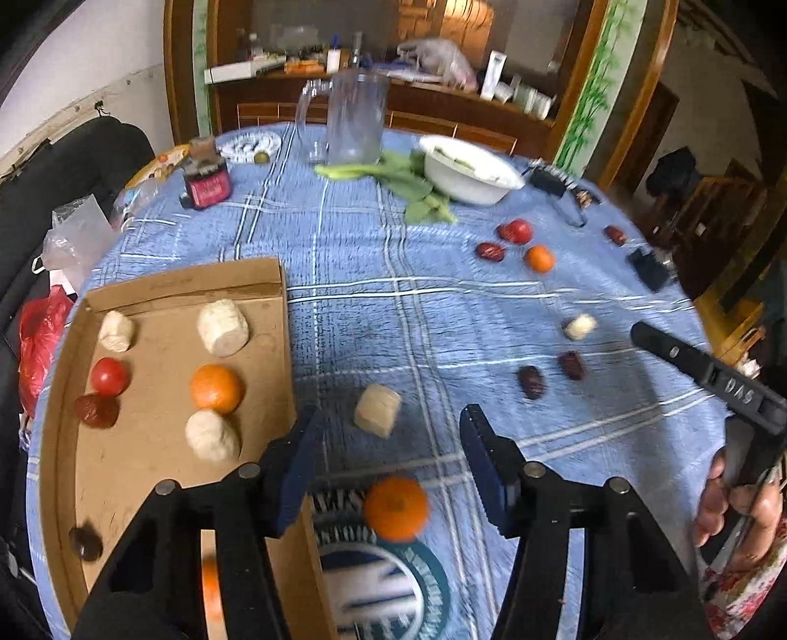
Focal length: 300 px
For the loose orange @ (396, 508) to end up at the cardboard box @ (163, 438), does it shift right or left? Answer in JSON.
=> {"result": "left"}
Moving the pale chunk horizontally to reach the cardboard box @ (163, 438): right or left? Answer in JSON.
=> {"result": "left"}
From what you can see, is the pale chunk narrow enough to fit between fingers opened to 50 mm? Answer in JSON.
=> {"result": true}
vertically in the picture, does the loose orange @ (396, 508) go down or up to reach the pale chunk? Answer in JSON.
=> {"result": "up"}
